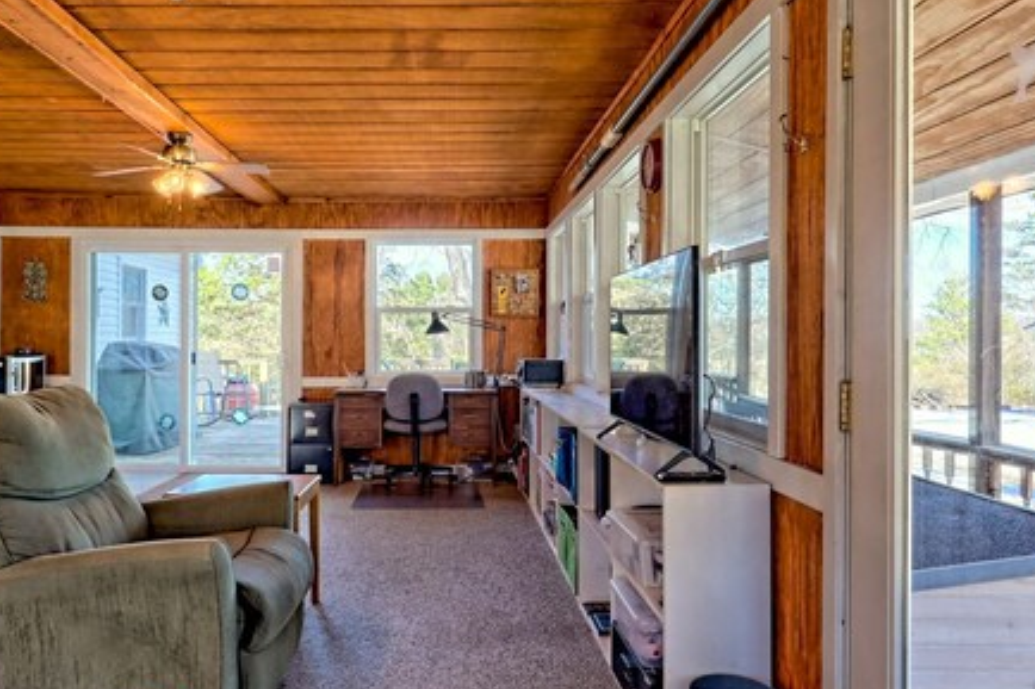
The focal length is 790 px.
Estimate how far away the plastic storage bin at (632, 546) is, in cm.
234.8
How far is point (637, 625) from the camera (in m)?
2.357
